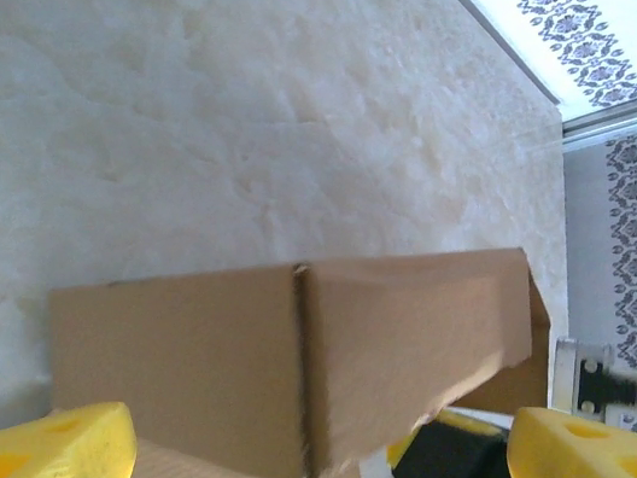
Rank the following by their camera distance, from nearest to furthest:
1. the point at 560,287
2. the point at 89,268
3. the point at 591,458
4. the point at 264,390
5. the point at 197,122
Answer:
the point at 591,458 < the point at 264,390 < the point at 89,268 < the point at 197,122 < the point at 560,287

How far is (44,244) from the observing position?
0.226 meters

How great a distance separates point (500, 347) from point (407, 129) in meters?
0.300

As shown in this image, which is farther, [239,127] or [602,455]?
[239,127]

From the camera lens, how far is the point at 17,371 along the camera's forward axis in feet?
0.687

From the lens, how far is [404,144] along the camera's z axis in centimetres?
44.1

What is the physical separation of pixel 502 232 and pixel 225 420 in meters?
0.486

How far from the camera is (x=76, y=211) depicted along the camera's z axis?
0.238 meters

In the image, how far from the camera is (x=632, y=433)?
77mm

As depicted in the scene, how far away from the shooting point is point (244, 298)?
4.87 inches

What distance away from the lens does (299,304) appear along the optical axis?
112 millimetres

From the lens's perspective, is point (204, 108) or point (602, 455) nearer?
point (602, 455)

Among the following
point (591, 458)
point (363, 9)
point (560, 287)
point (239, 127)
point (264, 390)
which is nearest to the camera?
point (591, 458)

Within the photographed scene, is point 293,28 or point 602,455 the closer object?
point 602,455

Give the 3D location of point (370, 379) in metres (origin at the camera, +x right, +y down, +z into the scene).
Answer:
(0.014, 0.037, 0.122)

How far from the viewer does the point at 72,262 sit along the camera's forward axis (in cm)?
23.3

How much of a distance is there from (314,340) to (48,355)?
0.169 m

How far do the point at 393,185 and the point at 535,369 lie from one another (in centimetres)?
22.8

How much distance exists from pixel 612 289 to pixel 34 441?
0.778 meters

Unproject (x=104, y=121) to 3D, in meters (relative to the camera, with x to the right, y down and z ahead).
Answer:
(-0.115, -0.063, 0.255)

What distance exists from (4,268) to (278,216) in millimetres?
164

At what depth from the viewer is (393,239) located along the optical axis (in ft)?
1.340

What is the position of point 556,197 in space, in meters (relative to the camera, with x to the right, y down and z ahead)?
(0.342, -0.059, 0.680)
